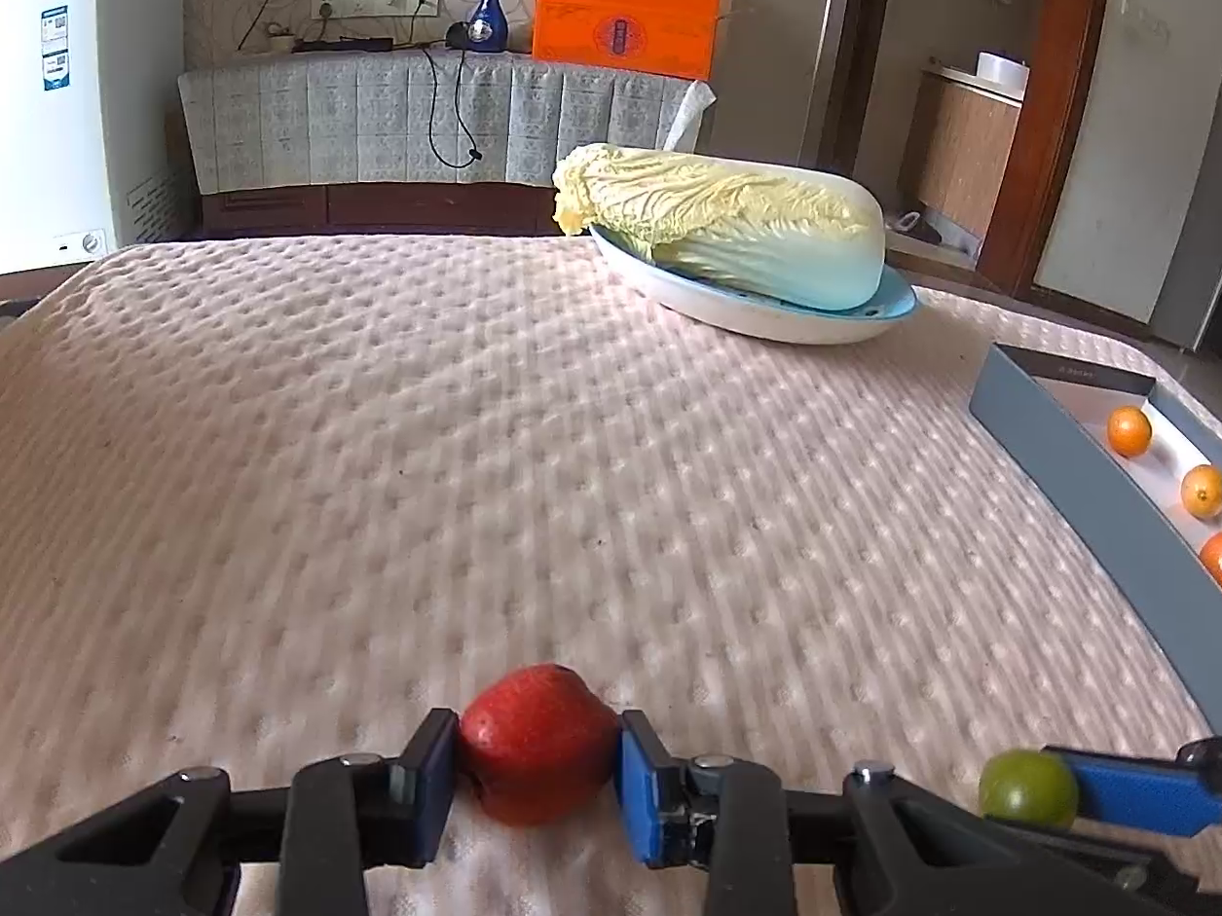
Q1. Would a leftward swipe starting at the cabbage, as seen by the camera, head toward the green fruit at pixel (1027, 787)?
A1. no

Q2. If I poke the right side of the cabbage, as seen in the image, does it move closer to the green fruit at pixel (1027, 787)?
A2. no

Q3. Scanning upward from the bottom edge of the image, which of the cabbage or the green fruit at pixel (1027, 787) do you hit last?
A3. the cabbage

Q4. With focus locked on the red fruit at pixel (536, 758), does the cabbage sit behind the focus or in front of the focus?
A4. behind the focus

Q5. If the lens is focused on the cabbage, should I tell the photographer to turn the focus nearer or farther to sharpen the green fruit at pixel (1027, 787)?
A5. nearer

